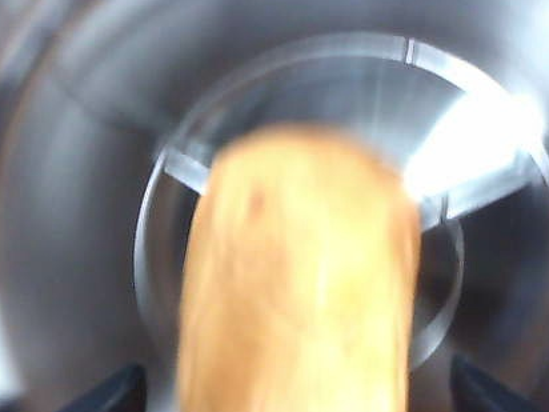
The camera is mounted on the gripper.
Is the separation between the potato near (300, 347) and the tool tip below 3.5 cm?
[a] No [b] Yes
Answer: [b] Yes
